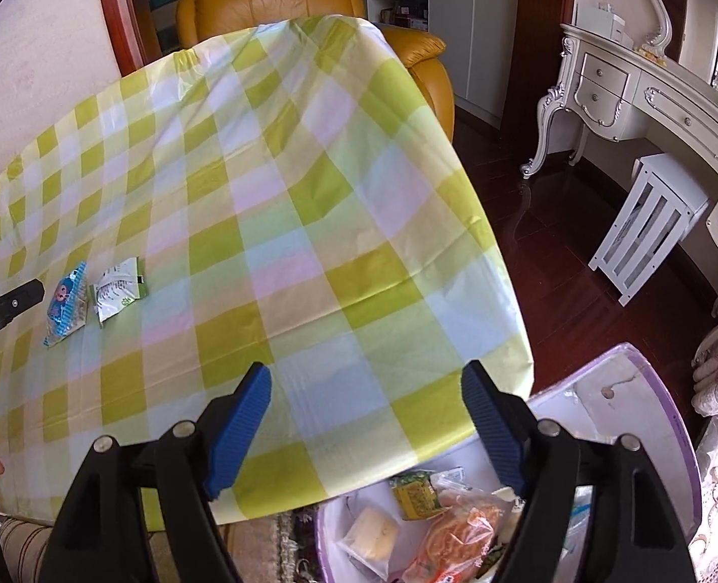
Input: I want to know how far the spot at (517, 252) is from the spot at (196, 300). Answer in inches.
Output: 42.2
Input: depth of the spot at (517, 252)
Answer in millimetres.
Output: 1022
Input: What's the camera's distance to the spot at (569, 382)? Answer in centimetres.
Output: 19.8
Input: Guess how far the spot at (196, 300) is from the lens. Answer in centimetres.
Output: 23.6
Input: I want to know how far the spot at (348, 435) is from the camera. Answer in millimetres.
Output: 170
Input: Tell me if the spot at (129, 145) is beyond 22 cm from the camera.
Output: yes
